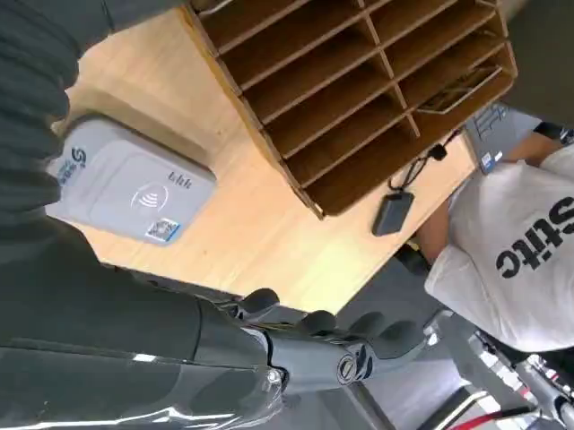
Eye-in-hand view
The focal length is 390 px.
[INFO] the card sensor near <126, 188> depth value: 32.2 centimetres.
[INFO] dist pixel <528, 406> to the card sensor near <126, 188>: 355.5 centimetres.
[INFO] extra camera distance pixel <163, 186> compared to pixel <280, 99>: 7.0 centimetres.
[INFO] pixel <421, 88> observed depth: 29.7 centimetres.
